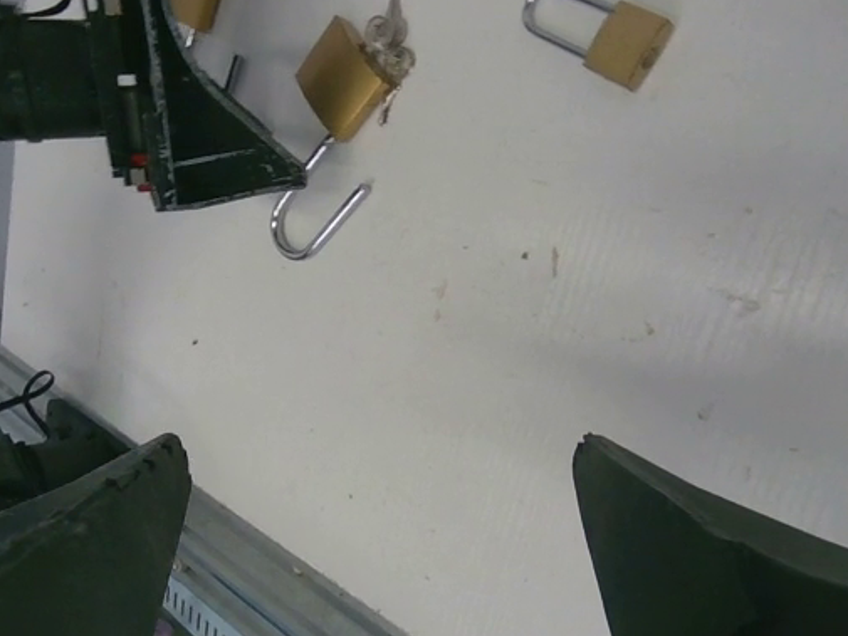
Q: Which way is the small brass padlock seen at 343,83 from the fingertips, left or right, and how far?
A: Left: 1.0 in.
